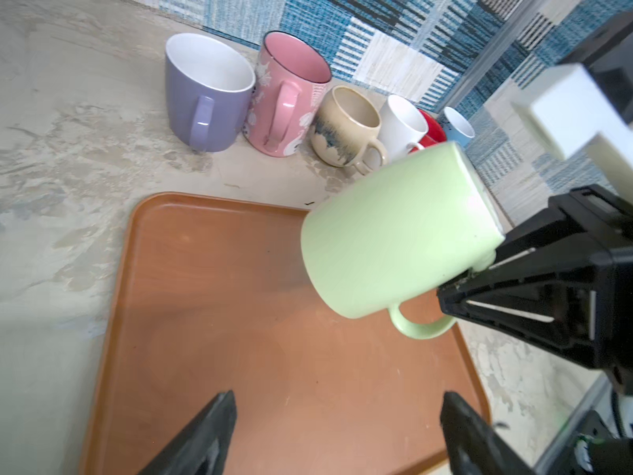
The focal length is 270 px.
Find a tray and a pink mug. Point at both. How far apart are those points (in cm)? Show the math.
Tray: pixel (223, 320), depth ≈ 23.7 cm
Pink mug: pixel (281, 127), depth ≈ 28.7 cm
Difference in the image plane ≈ 18.3 cm
Depth difference = 28.7 - 23.7 = 5.0 cm
Straight-line distance = √(difference in the image plane² + depth difference²) = √(18.3² + 5.0²) = 19.0 cm
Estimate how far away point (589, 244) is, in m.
0.12
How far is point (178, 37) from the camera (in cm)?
27.4
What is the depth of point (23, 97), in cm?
25.5
